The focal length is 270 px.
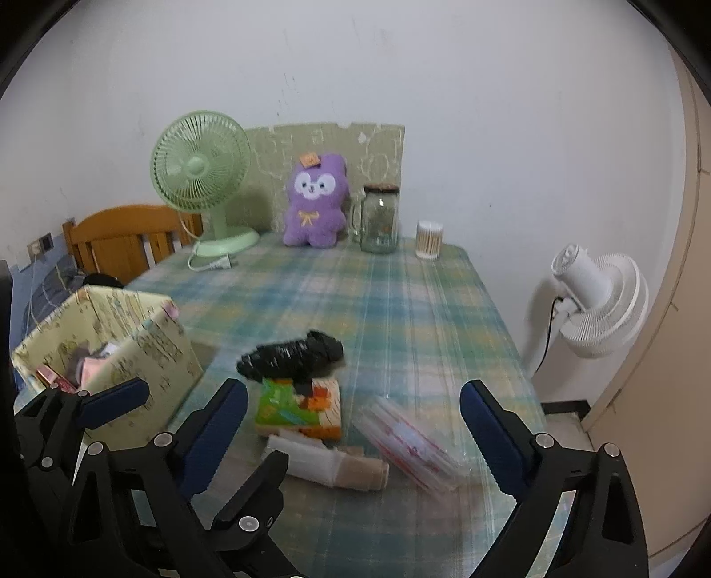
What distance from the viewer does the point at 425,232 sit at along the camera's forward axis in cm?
52.3

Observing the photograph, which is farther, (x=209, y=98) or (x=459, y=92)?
(x=209, y=98)

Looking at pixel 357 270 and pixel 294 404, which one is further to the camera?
pixel 357 270

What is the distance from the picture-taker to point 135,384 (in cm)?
12.4

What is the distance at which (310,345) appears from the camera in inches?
9.66

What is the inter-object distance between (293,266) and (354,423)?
34.7cm

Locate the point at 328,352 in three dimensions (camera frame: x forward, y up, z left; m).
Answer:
(0.255, -0.043, 0.024)

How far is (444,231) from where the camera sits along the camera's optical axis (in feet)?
2.068

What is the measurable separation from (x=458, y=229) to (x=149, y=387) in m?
0.670

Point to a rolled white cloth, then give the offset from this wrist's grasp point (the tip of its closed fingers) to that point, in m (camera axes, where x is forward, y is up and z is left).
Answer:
[325,463], offset (0.048, -0.079, 0.022)

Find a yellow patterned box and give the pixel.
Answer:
(111, 338)

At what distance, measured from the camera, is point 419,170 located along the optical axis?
0.564 m

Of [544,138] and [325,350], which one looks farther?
[544,138]

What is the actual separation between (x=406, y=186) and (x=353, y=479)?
59.4cm

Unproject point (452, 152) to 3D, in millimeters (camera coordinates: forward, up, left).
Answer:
(528, 351, -226)

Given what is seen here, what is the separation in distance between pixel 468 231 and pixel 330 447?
23.44 inches

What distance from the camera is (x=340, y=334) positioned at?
33.6cm

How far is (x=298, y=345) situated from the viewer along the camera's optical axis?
245 mm

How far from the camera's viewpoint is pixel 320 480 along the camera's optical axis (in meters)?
0.172
